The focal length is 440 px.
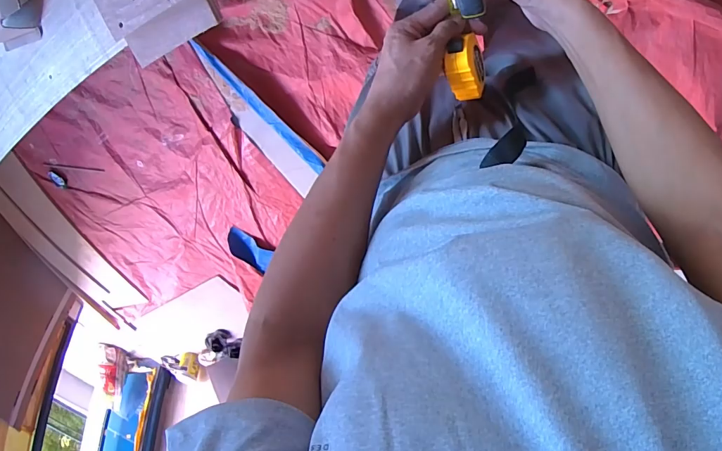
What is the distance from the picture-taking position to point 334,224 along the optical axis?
0.401 metres

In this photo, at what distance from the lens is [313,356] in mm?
371

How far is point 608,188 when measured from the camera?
0.377 metres

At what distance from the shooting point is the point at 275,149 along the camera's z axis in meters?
1.614

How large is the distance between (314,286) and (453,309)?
0.160 meters

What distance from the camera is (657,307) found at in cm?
19.3

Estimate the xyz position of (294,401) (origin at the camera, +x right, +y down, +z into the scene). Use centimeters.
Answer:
(-5.6, 13.1, 31.1)

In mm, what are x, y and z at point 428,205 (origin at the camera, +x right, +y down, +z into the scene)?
(59, -17, 376)

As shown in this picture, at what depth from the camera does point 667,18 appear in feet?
3.298

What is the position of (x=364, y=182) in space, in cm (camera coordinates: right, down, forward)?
(0.3, -4.2, 42.5)

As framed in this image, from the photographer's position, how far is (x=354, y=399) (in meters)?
0.235

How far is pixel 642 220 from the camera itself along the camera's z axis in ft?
1.124

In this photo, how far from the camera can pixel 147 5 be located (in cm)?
43.2

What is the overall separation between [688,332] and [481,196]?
0.198 m
